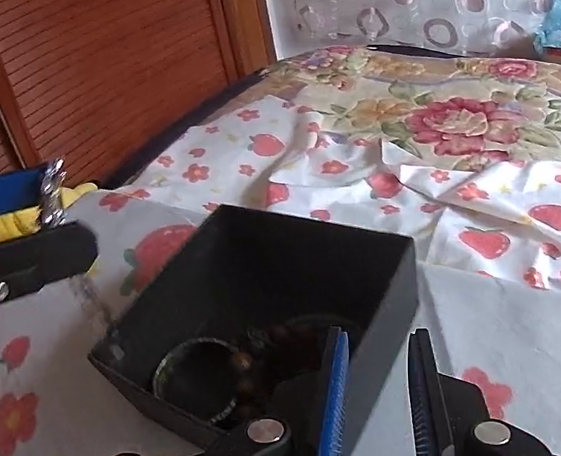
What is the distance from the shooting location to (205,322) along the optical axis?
283mm

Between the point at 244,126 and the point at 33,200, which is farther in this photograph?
the point at 244,126

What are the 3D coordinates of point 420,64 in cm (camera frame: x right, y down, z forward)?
(39.8, -48.7, 124.8)

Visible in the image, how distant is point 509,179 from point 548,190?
0.076 metres

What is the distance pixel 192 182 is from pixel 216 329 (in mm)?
634

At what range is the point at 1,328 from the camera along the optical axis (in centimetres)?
34.8

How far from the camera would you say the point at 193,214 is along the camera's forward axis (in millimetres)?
399

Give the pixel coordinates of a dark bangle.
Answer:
(199,370)

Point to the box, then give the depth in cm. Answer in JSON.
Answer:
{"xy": [306, 265], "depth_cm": 26.5}

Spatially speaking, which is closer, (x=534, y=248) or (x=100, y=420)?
(x=100, y=420)

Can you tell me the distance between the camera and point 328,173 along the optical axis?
90.3cm

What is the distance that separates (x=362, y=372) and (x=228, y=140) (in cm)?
87.3

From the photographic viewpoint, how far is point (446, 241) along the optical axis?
2.116ft

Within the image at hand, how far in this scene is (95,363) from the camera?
0.214m

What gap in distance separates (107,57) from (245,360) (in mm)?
988

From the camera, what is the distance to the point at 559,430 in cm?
17.3

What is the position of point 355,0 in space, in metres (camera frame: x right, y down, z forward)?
(0.311, -1.075, 1.958)

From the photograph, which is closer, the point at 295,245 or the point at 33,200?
the point at 33,200

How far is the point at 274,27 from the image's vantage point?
2.276 m

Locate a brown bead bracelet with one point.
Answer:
[269,347]
